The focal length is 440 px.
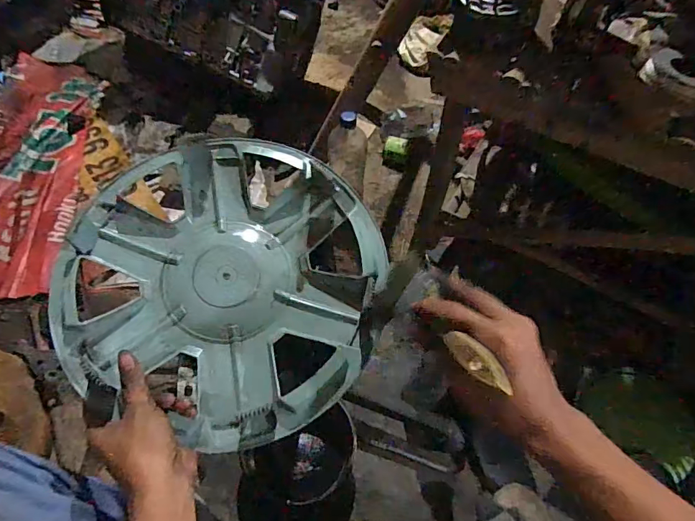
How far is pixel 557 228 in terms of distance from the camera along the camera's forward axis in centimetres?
84.6

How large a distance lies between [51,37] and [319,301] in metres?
1.546

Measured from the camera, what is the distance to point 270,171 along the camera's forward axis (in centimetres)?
53.2

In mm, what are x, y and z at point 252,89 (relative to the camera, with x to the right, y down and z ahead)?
(-244, -442, 1114)

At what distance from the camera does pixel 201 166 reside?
527mm

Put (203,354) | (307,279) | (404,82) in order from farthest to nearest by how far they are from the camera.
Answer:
(404,82) > (307,279) > (203,354)

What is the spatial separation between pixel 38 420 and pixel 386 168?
962 mm

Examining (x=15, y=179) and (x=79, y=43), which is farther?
(x=79, y=43)

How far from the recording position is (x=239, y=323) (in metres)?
0.475

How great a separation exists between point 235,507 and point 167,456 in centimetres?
44.1

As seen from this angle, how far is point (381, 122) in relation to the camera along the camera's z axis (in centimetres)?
124.5

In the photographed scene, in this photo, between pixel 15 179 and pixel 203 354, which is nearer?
pixel 203 354

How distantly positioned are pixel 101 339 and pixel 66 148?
97.5 cm

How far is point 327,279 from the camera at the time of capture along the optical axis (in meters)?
0.502

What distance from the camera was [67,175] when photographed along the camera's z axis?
1.110 metres

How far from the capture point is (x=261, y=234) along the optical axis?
0.519m

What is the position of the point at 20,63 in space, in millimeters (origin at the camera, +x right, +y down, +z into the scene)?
(-1029, -622, 1334)

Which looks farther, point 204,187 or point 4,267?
point 4,267

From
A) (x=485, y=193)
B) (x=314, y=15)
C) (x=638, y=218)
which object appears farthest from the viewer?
(x=314, y=15)

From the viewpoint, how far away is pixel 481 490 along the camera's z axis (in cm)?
75.9

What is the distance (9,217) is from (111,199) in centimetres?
79.3

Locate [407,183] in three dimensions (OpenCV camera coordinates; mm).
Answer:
(162, -209, 1192)

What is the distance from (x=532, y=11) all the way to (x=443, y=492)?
769 mm
